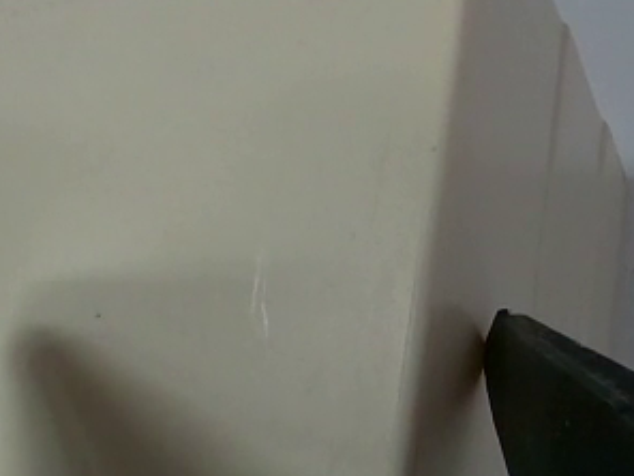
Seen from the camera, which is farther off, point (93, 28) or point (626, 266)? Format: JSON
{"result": "point (626, 266)"}
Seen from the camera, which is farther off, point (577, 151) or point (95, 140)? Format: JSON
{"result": "point (577, 151)"}
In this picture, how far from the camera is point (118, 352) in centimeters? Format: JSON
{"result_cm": 14.2}
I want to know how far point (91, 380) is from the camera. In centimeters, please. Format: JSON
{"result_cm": 14.4}
